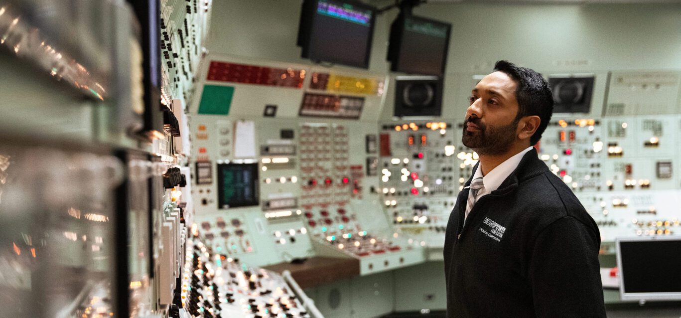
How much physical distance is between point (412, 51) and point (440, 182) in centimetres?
150

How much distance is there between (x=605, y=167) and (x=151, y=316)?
19.0 feet

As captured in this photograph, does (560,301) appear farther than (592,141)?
No

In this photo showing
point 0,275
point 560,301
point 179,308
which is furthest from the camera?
point 179,308

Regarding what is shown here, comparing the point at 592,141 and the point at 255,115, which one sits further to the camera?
the point at 592,141

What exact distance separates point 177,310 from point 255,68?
298 cm

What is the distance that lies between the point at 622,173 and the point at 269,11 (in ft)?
13.8

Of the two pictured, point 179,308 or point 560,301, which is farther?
point 179,308

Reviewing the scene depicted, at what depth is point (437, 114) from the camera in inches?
219

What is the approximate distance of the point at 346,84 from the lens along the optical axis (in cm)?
492

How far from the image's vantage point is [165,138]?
1.46m

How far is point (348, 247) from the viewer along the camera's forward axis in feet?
14.6

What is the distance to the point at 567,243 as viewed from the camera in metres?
1.26

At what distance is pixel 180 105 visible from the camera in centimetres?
191

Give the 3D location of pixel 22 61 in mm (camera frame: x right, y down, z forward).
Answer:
(-252, -77, 412)

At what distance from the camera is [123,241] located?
0.65m

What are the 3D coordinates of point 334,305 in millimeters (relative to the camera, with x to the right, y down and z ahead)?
(-58, 1307, 4652)

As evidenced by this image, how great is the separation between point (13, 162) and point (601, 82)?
6088 mm

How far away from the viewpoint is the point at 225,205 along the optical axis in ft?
13.7

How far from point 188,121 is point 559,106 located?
3987 mm

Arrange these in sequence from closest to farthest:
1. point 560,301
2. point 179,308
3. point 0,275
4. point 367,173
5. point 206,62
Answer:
point 0,275 → point 560,301 → point 179,308 → point 206,62 → point 367,173

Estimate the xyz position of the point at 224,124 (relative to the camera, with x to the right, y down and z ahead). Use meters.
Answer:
(-0.94, -0.28, 4.22)

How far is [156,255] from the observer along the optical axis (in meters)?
1.02
